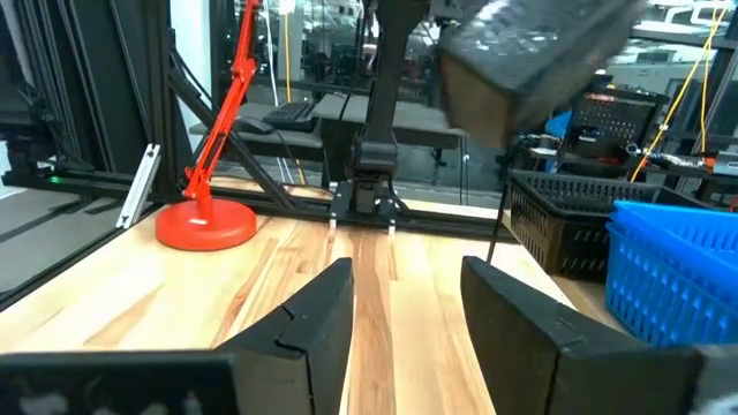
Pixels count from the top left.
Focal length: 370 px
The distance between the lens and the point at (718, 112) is 3.3 meters.
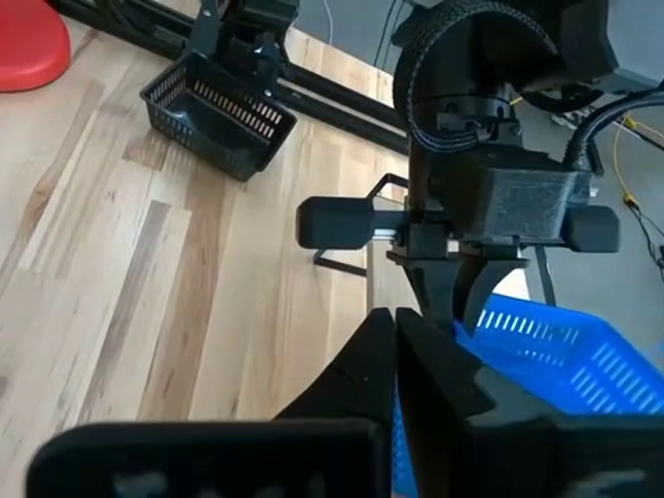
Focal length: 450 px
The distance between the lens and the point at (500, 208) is 0.2 meters.
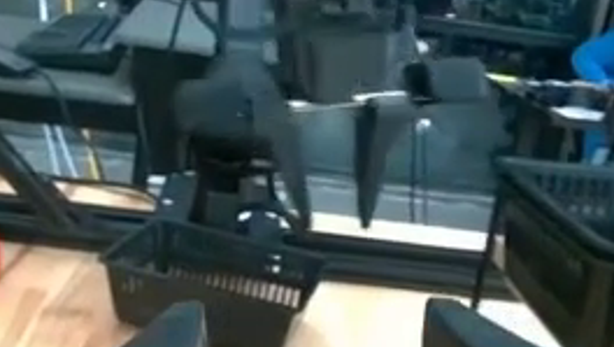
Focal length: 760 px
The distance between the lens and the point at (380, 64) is 0.4 meters.
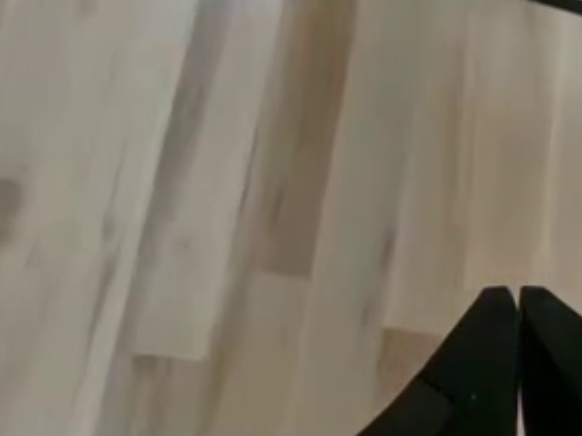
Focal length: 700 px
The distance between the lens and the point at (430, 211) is 0.4 meters.
